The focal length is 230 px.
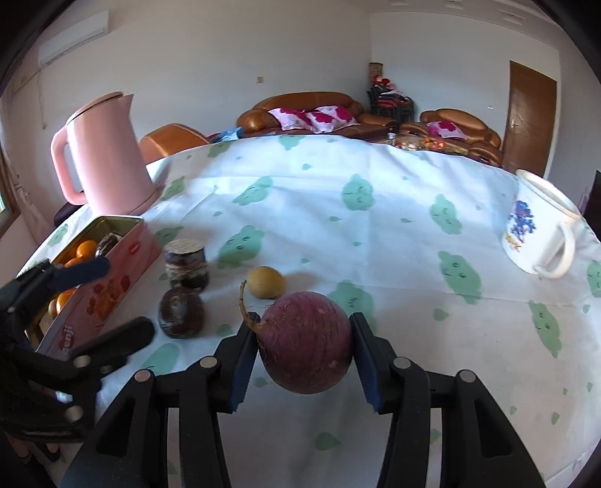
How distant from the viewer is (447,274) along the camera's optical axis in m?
0.181

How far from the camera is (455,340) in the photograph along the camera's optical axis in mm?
134

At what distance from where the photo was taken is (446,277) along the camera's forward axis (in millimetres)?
179

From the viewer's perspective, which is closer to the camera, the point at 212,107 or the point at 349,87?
the point at 212,107

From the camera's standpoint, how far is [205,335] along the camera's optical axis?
15.5 centimetres

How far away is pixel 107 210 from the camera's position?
28.2 cm

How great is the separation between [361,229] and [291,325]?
173mm

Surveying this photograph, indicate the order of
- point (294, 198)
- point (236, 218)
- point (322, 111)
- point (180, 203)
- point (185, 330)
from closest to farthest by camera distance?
point (185, 330) < point (236, 218) < point (294, 198) < point (180, 203) < point (322, 111)

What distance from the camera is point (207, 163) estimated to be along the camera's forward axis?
0.357 m

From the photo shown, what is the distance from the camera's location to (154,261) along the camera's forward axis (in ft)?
0.741

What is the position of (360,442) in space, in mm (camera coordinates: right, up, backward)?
(32, -102, -95)

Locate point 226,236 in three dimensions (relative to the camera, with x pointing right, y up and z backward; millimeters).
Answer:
(-86, 25, -247)

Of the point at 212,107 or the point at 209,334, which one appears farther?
the point at 212,107

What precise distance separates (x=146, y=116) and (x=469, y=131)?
4.053 metres

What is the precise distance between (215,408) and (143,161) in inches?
17.17

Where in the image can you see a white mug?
(541, 225)

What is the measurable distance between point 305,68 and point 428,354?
3591 mm

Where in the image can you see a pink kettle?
(103, 154)

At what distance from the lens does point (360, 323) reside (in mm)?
102
